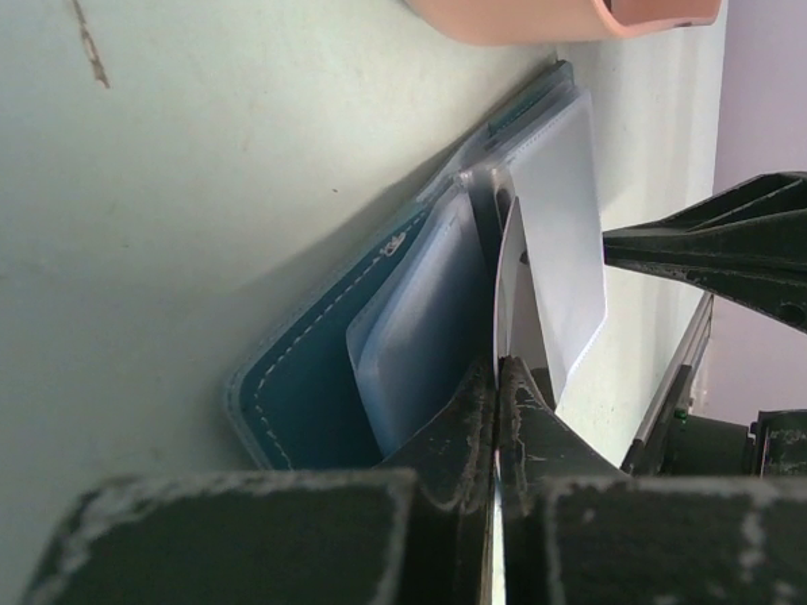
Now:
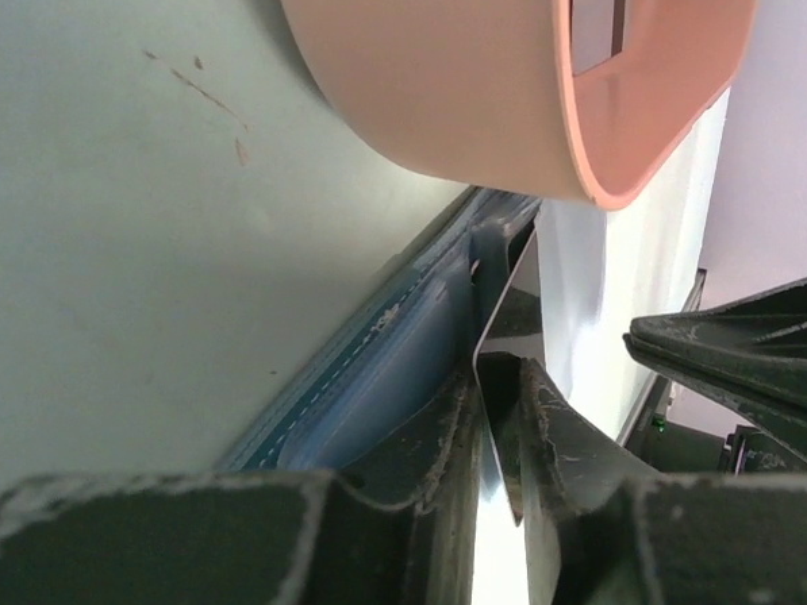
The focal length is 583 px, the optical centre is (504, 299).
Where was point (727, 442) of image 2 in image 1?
[751, 430]
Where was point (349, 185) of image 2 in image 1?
[390, 49]
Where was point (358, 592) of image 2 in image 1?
on the gripper
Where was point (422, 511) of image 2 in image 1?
on the gripper
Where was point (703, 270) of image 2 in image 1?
hidden
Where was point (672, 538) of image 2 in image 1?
on the gripper
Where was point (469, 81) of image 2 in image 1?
out of view
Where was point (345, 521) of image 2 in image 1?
on the gripper
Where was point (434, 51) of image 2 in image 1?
out of view
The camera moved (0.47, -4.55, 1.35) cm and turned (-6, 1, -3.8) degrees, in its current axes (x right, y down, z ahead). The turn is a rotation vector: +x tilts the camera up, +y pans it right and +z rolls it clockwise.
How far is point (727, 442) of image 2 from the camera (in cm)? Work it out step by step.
Match in image 1: (751, 430)
Lens distortion: small
Corrected for the turn = (751, 430) rotated by (6, -1, 3.8) degrees = (728, 382)
Parallax in y = 382 − 442 = -60 px
Pixels from centre = 382 − 299 = 83 px
Depth = (focal length × move down − pixels from centre × move ahead) ÷ parallax = (583 × (-4.55) − 83 × 1.35) ÷ (-60) = (-2652.65 − 112.05) ÷ (-60) = -2764.7 ÷ (-60) = 46.1 cm
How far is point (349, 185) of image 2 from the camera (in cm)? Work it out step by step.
Match in image 1: (390, 49)
Lens distortion: small
Corrected for the turn = (390, 49) rotated by (6, -1, 3.8) degrees = (393, -36)
Parallax in y = -36 − 185 = -221 px
Pixels from centre = -36 − 299 = -335 px
Depth = (focal length × move down − pixels from centre × move ahead) ÷ parallax = (583 × (-4.55) − (-335) × 1.35) ÷ (-221) = (-2652.65 − (-452.25)) ÷ (-221) = -2200.4 ÷ (-221) = 10.0 cm
